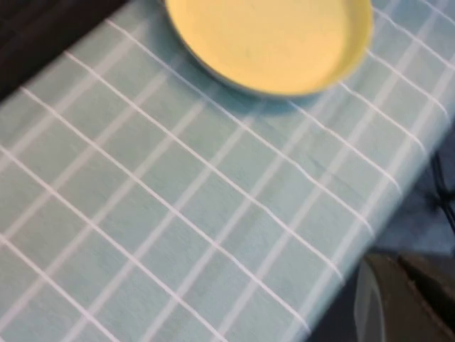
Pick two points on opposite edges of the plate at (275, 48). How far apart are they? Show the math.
Physical size: about 16.3 cm
Opposite edges: (188, 48), (365, 48)
Apparent size = 365 - 188 = 177 px
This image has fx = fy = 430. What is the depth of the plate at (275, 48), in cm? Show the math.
Distance = focal length * physical size / apparent size = 430 * 16.3 / 177 = 39.6 cm
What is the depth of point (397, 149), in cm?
39.2
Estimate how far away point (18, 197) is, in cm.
32.4
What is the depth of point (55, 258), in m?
0.31
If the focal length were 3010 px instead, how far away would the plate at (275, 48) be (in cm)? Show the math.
Distance = focal length * physical size / apparent size = 3010 * 16.3 / 177 = 277.2 cm
